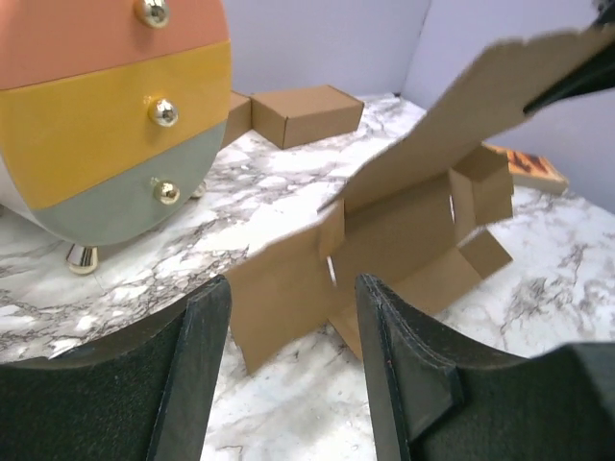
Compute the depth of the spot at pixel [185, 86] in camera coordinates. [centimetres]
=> roughly 32.3 centimetres
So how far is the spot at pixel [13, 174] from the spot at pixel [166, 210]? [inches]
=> roughly 6.0 inches
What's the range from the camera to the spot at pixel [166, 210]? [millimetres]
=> roughly 376 millimetres
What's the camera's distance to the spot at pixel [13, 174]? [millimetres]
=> roughly 228 millimetres
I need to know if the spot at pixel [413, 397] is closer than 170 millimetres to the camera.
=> yes
